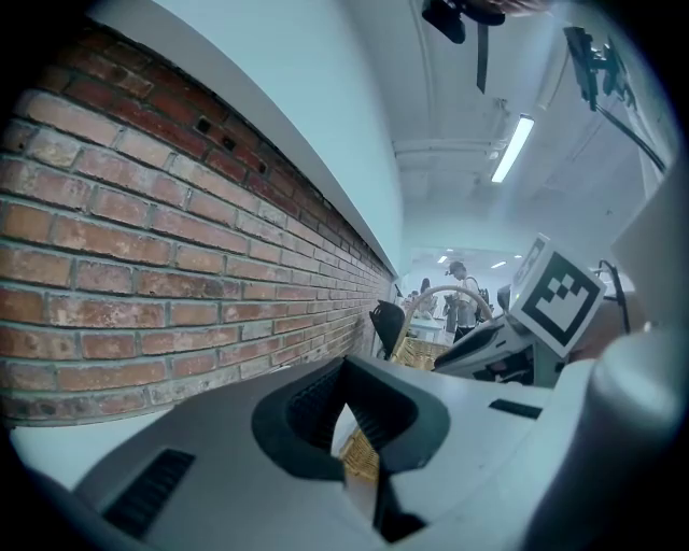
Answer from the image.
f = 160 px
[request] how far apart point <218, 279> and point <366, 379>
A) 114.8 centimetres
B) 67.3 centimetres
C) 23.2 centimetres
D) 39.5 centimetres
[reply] D) 39.5 centimetres
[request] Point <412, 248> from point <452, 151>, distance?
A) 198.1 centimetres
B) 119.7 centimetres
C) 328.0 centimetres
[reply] A) 198.1 centimetres
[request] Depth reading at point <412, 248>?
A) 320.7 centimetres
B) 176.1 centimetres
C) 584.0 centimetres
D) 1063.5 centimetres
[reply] A) 320.7 centimetres
